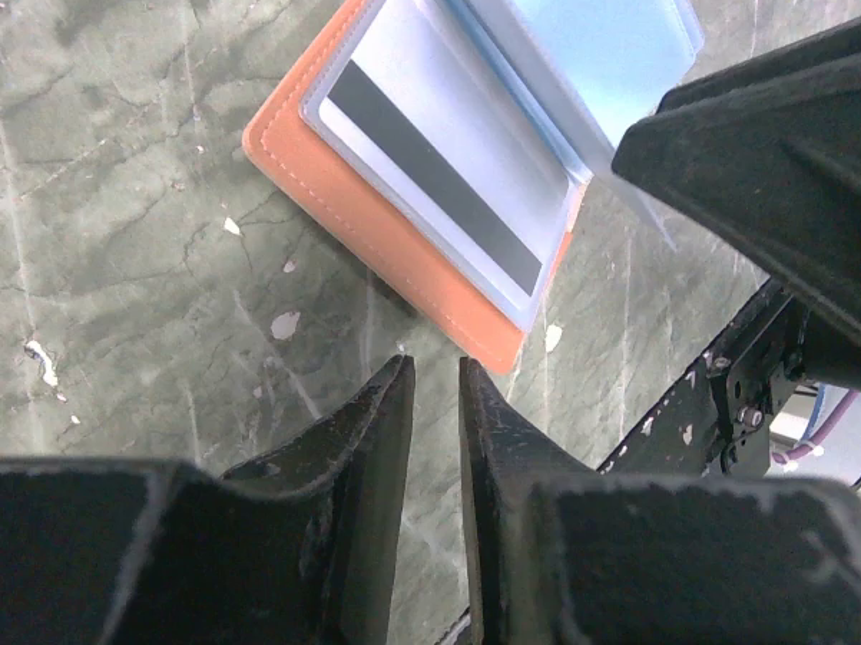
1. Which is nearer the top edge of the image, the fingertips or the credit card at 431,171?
the credit card at 431,171
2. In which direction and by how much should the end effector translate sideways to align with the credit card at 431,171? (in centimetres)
left by 0.8
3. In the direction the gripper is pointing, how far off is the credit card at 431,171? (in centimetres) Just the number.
4.0
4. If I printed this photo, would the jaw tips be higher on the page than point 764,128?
no
